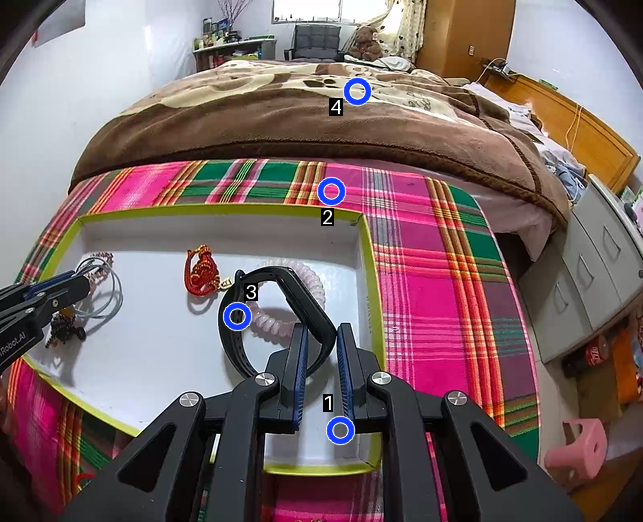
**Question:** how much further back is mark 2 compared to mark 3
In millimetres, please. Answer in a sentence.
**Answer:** Mark 2 is more remote from the camera than mark 3 by 102 millimetres.

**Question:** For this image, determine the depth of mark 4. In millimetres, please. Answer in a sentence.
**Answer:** From where the picture was taken, mark 4 is about 694 millimetres away.

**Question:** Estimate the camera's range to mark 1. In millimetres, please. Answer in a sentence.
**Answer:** From the lens, mark 1 is about 108 millimetres away.

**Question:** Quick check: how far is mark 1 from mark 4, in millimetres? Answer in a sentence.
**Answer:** Between mark 1 and mark 4, the distance is 895 millimetres.

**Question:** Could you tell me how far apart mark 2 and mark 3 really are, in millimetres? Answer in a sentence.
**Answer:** The Euclidean distance from mark 2 to mark 3 measures 151 millimetres.

